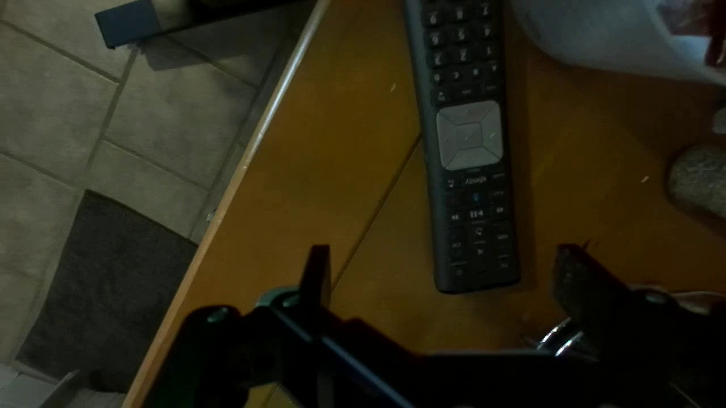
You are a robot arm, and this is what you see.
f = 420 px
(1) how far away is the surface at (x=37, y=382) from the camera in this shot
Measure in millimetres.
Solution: 1238
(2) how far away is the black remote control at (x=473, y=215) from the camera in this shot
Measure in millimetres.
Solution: 233
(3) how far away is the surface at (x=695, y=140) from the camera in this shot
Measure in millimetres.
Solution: 259
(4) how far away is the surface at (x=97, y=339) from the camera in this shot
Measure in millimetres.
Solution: 1231
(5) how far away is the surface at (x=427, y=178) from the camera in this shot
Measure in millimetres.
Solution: 236
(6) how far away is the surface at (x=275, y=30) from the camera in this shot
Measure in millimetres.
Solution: 1010
